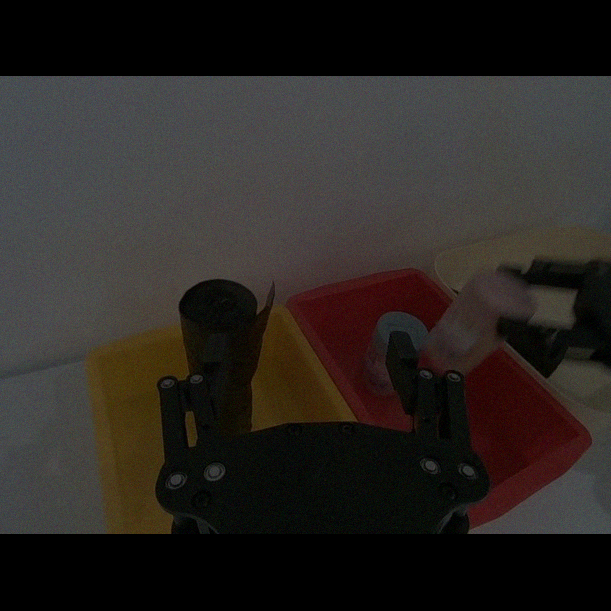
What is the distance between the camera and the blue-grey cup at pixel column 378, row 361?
approximately 37.7 cm
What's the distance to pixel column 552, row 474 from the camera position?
approximately 30.1 cm
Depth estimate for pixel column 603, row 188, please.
approximately 62.7 cm
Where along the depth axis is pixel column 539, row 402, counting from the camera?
approximately 35.1 cm
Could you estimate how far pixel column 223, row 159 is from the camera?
approximately 31.0 cm
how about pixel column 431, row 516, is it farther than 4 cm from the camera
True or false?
true
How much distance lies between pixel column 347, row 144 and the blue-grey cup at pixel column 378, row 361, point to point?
approximately 21.4 cm
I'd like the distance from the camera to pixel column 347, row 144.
approximately 35.8 cm
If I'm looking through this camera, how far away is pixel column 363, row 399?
approximately 40.2 cm
